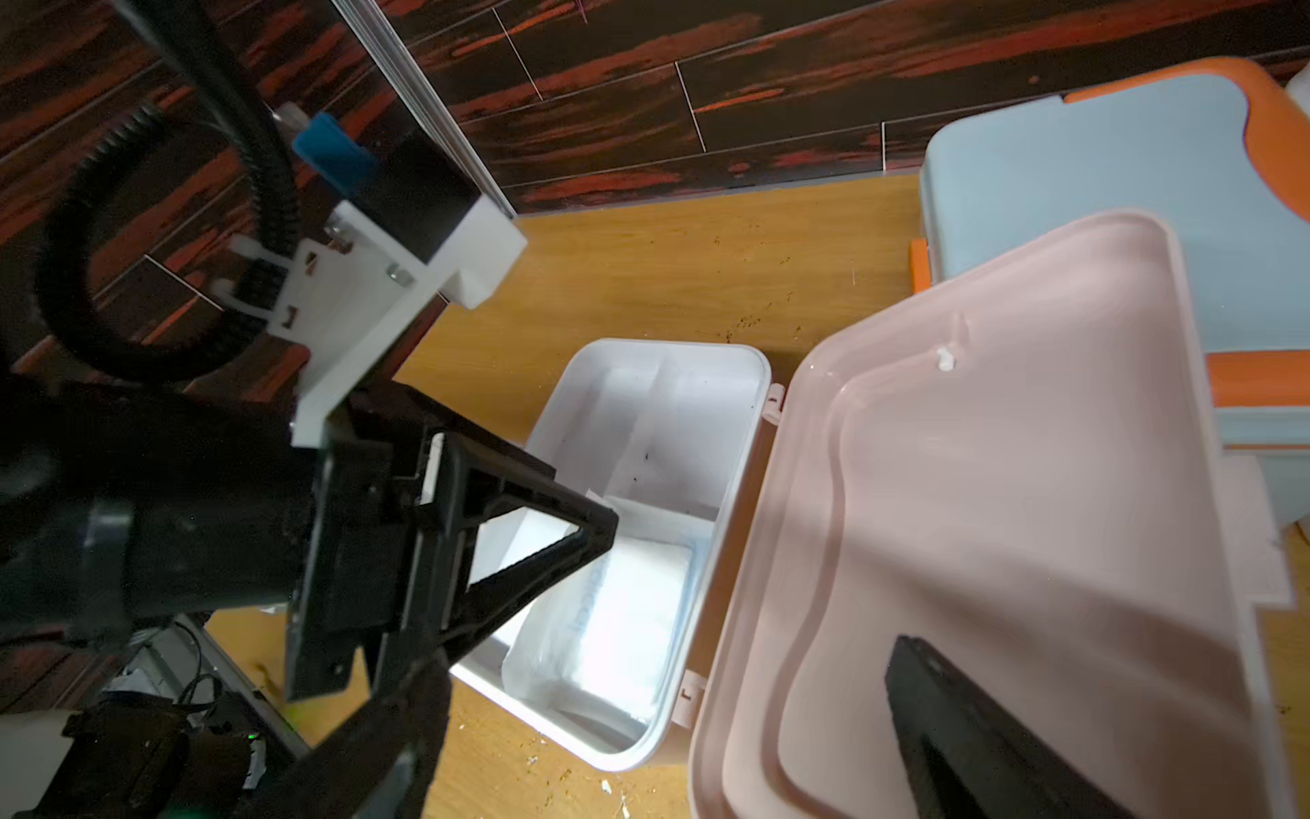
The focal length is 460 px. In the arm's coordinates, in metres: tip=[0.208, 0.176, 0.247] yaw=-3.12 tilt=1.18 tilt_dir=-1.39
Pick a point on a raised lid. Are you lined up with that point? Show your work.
Raised lid: pixel (992, 498)
Where the gripper would land if lowered vertically: (773, 733)
Gap right in the picture ≈ 0.094 m
Gap up in the picture ≈ 0.059 m
Picture right, in the arm's axes = (cos(yaw), sin(yaw)) = (cos(-3.12), sin(-3.12)) = (-1.000, -0.022)
Picture up, in the arm's axes = (-sin(yaw), cos(yaw)) = (0.022, -1.000)
Move = gap right × picture right + gap up × picture up = 0.094 × (-1.000, -0.022) + 0.059 × (0.022, -1.000) = (-0.093, -0.061) m
Target = tip + move = (0.208, 0.176) + (-0.093, -0.061) = (0.115, 0.115) m
Length of the move = √((-0.093)² + (-0.061)²) = 0.111 m
Lined up (within 0.02 m)? 0.111 ≥ 0.02, so no
